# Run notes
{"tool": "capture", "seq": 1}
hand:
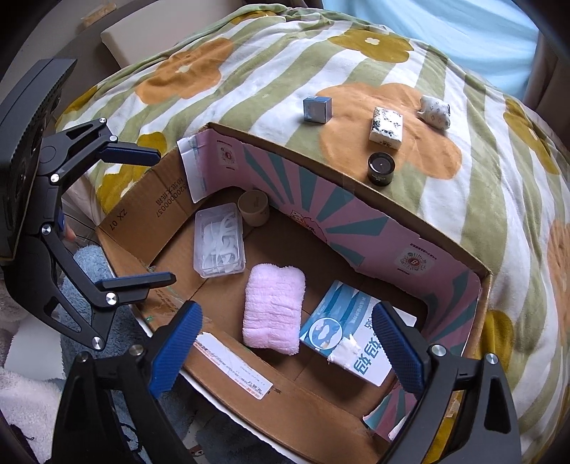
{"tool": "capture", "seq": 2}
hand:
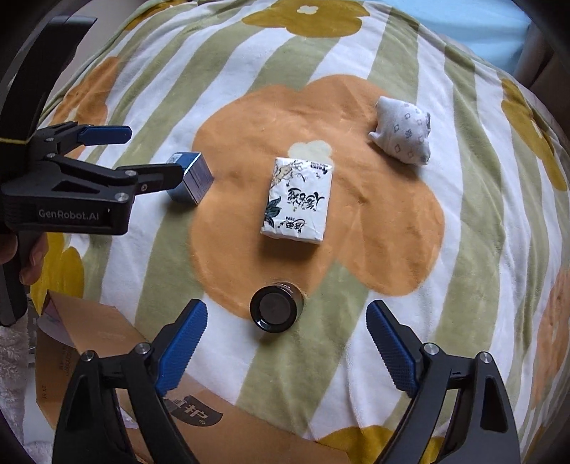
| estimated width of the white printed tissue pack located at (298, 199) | 46 mm |
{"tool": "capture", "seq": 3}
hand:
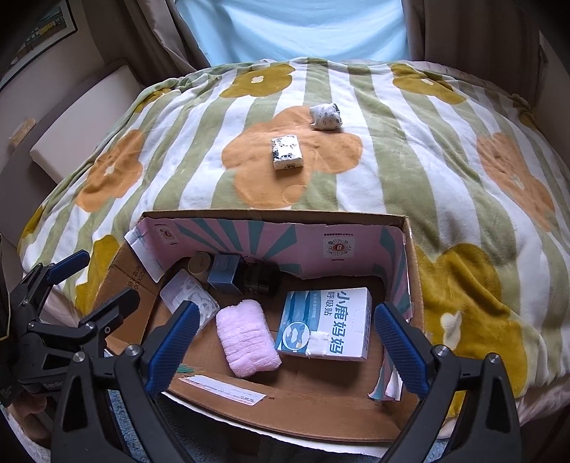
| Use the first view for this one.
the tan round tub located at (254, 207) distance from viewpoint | 218 mm |
